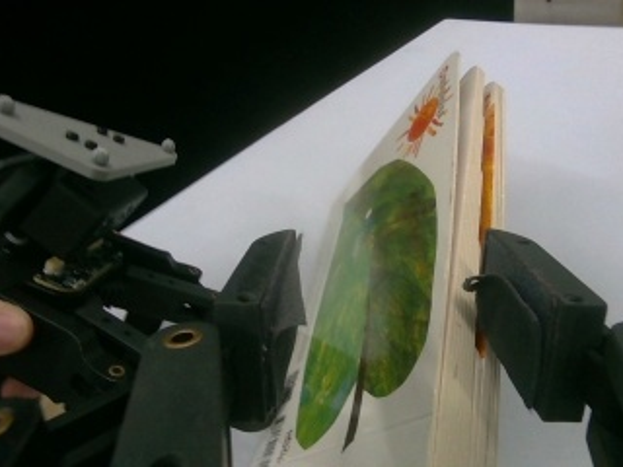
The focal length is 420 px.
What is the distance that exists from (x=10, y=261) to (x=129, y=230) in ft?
0.73

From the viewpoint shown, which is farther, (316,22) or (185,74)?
(316,22)

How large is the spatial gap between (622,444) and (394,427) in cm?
4.2

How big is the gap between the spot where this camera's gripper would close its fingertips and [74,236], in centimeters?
11.7

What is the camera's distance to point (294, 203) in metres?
0.33

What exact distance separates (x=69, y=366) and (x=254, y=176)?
0.25 m

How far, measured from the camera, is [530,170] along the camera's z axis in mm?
262

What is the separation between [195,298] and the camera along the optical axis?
21.7cm

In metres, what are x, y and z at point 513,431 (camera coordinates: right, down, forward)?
(0.081, 0.080, 0.163)

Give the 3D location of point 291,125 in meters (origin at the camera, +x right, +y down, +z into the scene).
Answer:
(-0.020, -0.108, 0.429)

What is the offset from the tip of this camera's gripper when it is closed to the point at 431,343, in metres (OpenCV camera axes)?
(0.007, 0.017, -0.021)

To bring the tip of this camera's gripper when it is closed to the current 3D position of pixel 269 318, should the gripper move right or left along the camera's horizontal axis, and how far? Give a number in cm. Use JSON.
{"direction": "left", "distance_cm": 2.6}

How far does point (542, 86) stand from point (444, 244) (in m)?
0.29

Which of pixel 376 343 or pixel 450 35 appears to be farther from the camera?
pixel 450 35

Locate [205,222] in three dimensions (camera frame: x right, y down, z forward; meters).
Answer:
(-0.086, -0.009, 0.354)

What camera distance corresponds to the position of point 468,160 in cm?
13.5

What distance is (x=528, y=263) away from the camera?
7.9cm

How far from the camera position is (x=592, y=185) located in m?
0.23

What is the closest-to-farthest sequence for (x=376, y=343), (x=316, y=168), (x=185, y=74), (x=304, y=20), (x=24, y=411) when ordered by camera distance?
(x=24, y=411)
(x=376, y=343)
(x=316, y=168)
(x=185, y=74)
(x=304, y=20)

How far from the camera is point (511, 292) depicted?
80 millimetres

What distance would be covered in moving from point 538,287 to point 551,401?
0.02 m

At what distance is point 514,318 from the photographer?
0.256 feet

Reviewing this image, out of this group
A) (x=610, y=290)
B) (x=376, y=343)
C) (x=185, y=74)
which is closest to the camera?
(x=376, y=343)

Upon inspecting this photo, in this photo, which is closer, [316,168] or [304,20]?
[316,168]

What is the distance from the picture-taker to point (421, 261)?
0.12 metres

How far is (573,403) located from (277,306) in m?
0.06

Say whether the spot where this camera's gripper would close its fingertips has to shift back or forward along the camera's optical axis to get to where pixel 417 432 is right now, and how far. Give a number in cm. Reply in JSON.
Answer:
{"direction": "back", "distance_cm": 3.0}
